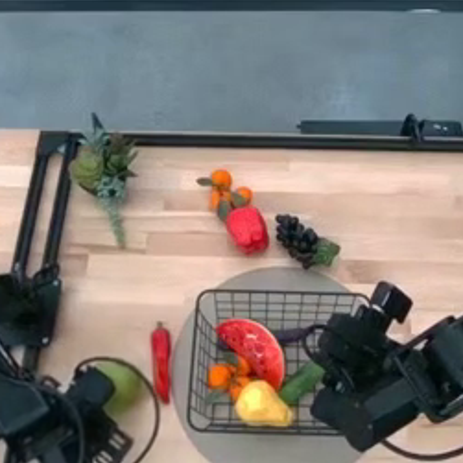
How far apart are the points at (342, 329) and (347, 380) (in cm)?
9.1
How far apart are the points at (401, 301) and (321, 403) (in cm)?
15.6
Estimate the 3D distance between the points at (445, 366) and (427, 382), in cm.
3.0
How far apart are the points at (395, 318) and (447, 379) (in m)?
0.158
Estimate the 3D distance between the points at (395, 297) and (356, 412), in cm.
18.0
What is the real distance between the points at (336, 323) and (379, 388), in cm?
9.6
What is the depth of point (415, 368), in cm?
58.3
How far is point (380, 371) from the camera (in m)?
0.648
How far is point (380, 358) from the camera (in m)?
0.657
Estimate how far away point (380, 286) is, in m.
0.716
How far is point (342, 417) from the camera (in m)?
0.601
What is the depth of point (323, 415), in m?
0.675
